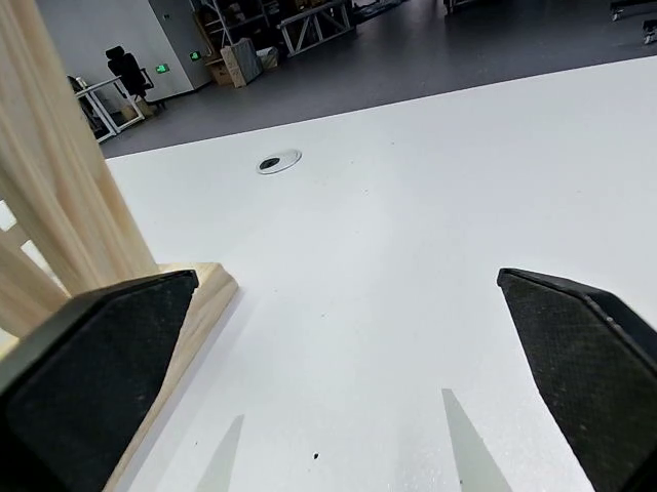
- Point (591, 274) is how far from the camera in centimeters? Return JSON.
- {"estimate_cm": 16.4}
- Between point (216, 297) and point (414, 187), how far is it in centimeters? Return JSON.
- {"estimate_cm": 18.1}
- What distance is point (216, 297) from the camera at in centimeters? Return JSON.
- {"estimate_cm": 21.7}
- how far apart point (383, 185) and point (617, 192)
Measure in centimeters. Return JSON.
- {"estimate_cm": 16.3}
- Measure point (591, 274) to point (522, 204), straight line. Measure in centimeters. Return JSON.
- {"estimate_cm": 6.9}
